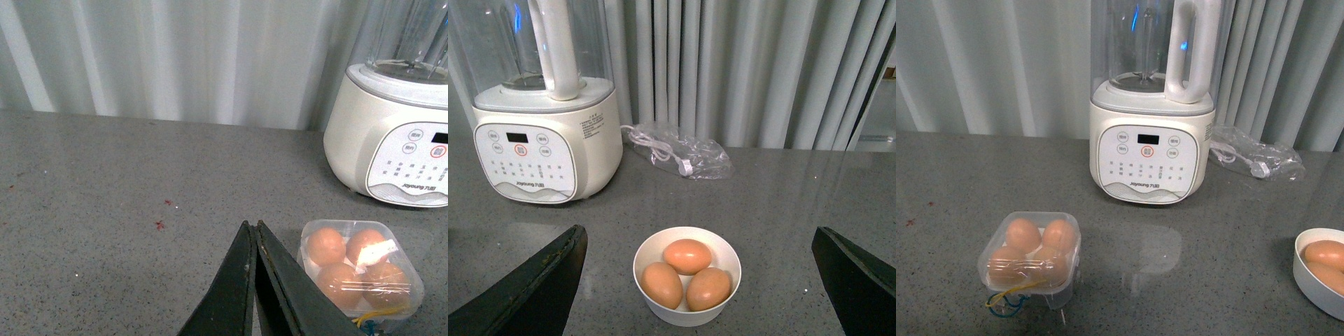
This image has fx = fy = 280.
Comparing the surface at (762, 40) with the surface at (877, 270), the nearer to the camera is the surface at (877, 270).
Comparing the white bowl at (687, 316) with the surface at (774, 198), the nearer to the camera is the white bowl at (687, 316).
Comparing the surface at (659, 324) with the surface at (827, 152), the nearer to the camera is the surface at (659, 324).
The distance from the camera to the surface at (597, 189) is 46.9 centimeters.
